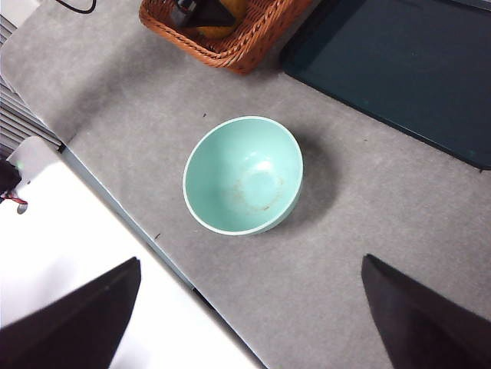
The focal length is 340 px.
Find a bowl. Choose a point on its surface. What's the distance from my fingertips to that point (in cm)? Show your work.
Where the fingertips would meet: at (254, 266), depth ≈ 12.3 cm
Bowl: at (243, 175), depth ≈ 38.2 cm
Forward = object depth - fingertip depth = 38.2 - 12.3 = 25.9 cm
Right of the fingertips ≈ -1.0 cm
Down from the fingertips ≈ -3.8 cm
Total distance = √(forward² + right² + down²) = √(25.9² + (-1.0)² + (-3.8)²) = 26.2 cm
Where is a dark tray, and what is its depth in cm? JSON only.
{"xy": [399, 69], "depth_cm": 36.5}
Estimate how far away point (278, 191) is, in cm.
36.2
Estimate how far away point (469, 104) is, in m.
0.33
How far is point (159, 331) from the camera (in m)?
0.35
